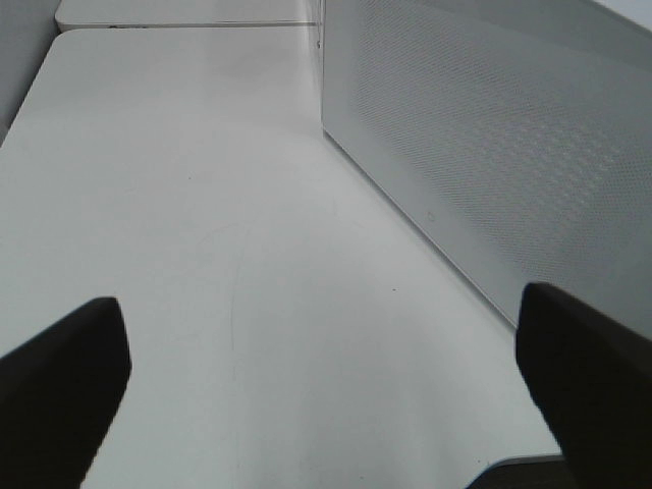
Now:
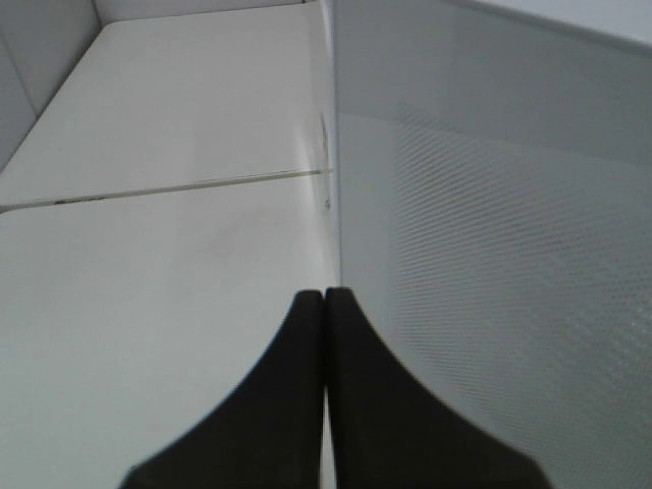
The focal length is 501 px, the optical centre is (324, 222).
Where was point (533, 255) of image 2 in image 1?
[416, 42]
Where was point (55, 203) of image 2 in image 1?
[109, 27]
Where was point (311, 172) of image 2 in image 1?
[308, 24]
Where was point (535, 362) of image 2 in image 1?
[415, 106]
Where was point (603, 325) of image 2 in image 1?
[439, 75]
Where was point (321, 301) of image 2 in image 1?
on the gripper
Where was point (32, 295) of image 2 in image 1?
[103, 88]
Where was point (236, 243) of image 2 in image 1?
[249, 69]
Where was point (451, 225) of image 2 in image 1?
[383, 31]
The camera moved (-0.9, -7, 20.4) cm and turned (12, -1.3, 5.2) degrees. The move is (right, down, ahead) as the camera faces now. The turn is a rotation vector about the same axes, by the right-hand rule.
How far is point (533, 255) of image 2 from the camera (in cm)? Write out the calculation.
Match in image 1: (416, 42)
Lens distortion: small
Without the rotation = (416, 42) rotated by (-12, 1.3, -5.2) degrees = (411, 146)
Parallax in x = 411 − 533 = -122 px
Pixels from centre = 411 − 324 = 87 px
Depth = (focal length × move right − pixels from centre × move ahead) ÷ parallax = (501 × (-0.9) − 87 × 20.4) ÷ (-122) = (-450.9 − 1774.8) ÷ (-122) = -2225.7 ÷ (-122) = 18.2 cm
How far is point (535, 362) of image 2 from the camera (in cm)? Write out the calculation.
Match in image 1: (415, 106)
Lens distortion: small
Without the rotation = (415, 106) rotated by (-12, 1.3, -5.2) degrees = (418, 205)
Parallax in y = 205 − 362 = -157 px
Pixels from centre = 205 − 222 = -17 px
Depth = (focal length × move down − pixels from centre × move ahead) ÷ parallax = (501 × (-7) − (-17) × 20.4) ÷ (-157) = (-3507 − (-346.8)) ÷ (-157) = -3160.2 ÷ (-157) = 20.1 cm
